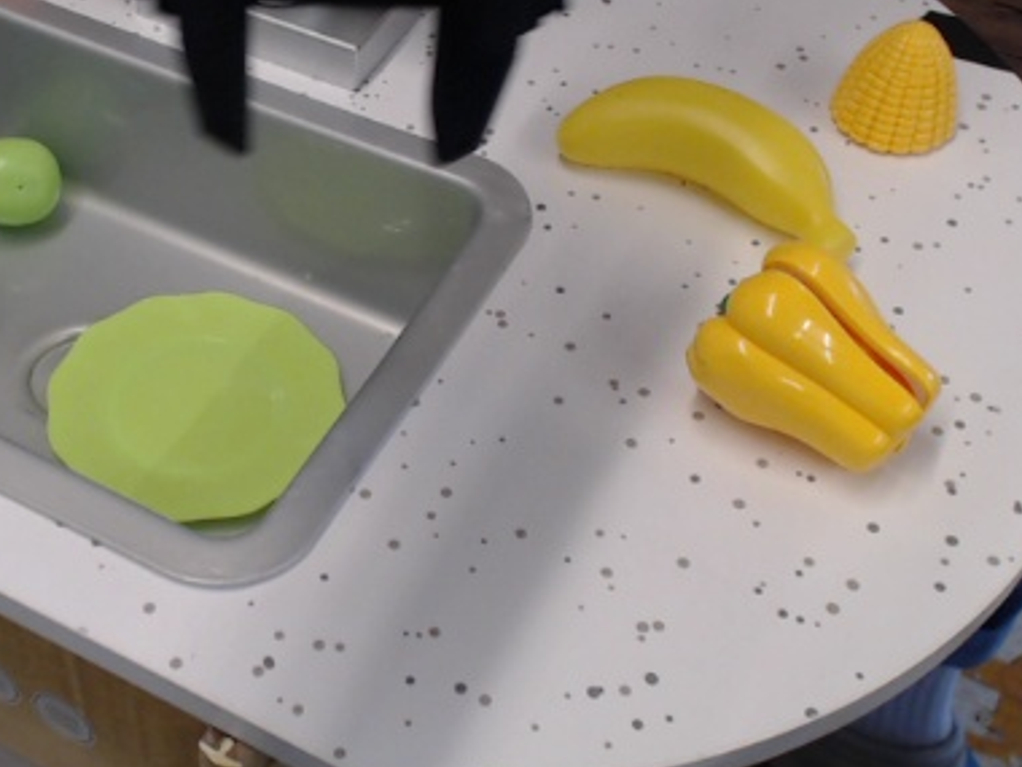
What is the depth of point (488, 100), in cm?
37.7
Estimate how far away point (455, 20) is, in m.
0.372
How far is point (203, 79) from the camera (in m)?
0.372
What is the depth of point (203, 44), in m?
0.365
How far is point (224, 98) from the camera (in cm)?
37.6
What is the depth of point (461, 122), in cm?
38.1
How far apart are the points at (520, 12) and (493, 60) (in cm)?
1.3
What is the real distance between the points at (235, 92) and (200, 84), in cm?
0.8
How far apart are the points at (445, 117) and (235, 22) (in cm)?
5.9
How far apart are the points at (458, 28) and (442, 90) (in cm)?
3.2
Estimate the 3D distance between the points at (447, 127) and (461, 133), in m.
0.004
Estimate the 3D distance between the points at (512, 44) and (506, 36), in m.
0.003
